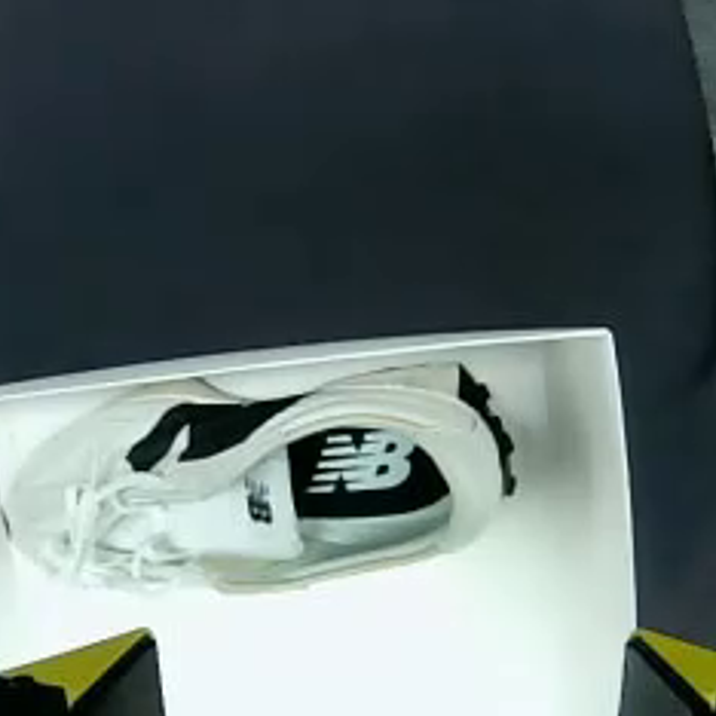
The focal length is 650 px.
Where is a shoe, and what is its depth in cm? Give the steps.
Pixel: (188, 481)
Edges: (252, 402), (264, 588)
Apparent size = √((264 − 252)² + (588 − 402)²) = 186 px
Physical size ≈ 8.8 cm
Depth = focal length × physical size / apparent size = 650 × 8.8 / 186 = 30.8 cm
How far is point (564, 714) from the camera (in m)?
0.360
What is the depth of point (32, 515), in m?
0.323
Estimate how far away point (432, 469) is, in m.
0.313
